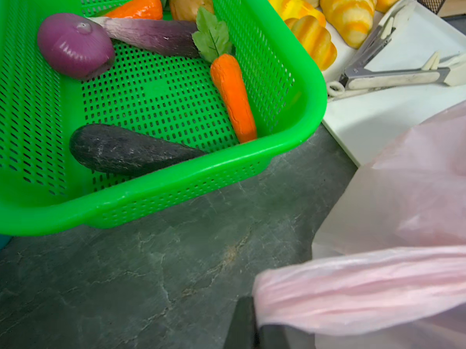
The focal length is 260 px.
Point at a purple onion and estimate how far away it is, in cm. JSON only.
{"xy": [75, 46], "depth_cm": 28.6}
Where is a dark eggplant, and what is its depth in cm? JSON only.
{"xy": [112, 150], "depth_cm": 23.7}
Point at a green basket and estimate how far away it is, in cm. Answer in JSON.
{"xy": [21, 188], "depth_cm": 18.6}
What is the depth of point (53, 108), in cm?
27.6
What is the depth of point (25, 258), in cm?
24.0
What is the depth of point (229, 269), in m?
0.236
